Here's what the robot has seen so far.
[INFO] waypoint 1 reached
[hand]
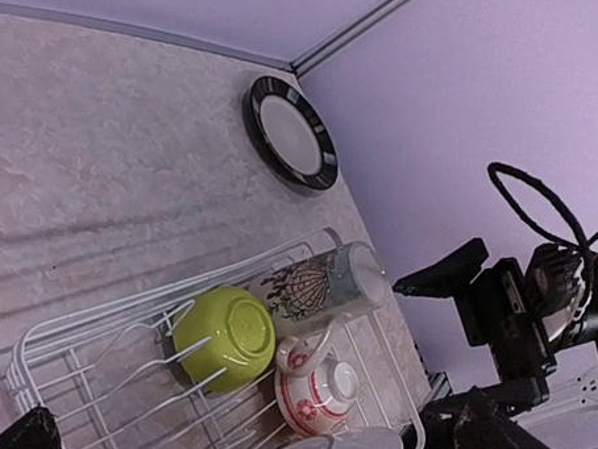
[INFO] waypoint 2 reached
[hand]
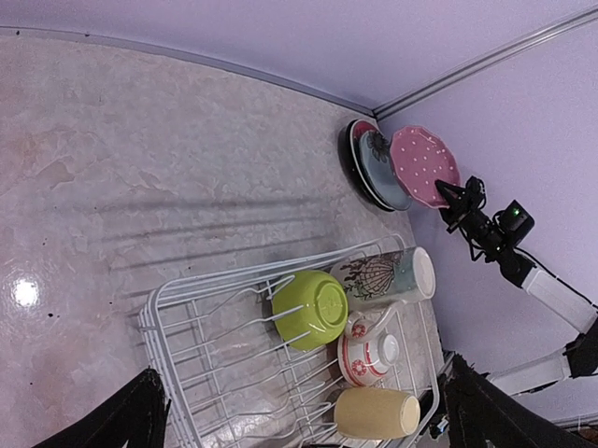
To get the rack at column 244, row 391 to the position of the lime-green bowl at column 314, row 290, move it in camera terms 8.5 cm to the right, 12.2 cm up and 3.8 cm forward.
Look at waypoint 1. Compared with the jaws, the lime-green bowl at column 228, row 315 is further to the left in the image.
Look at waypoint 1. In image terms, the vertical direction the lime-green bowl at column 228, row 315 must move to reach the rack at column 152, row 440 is down.
